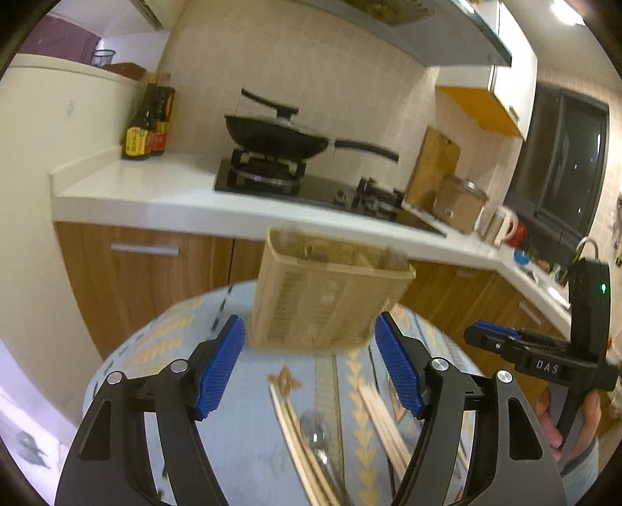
For the small round tabletop at 241,393 and the spot at 468,136, whose distance to the camera is larger?
(1) the small round tabletop at 241,393
(2) the spot at 468,136
Answer: (2)
For the metal spoon at 317,432 and the spot at 163,248, whose distance to the camera is larger?
(1) the spot at 163,248
(2) the metal spoon at 317,432
Answer: (1)
For the spot at 154,430 and the spot at 300,406, whose distance to the camera is larger?
(1) the spot at 300,406
(2) the spot at 154,430
Answer: (1)
For the spot at 401,133 and the beige slotted holder at 327,292, whose distance to the camera is larger?
(1) the beige slotted holder at 327,292
(2) the spot at 401,133
Answer: (2)
For the spot at 416,387 and the spot at 409,444, whose distance to the camera is larger?
(1) the spot at 409,444
(2) the spot at 416,387
Answer: (1)
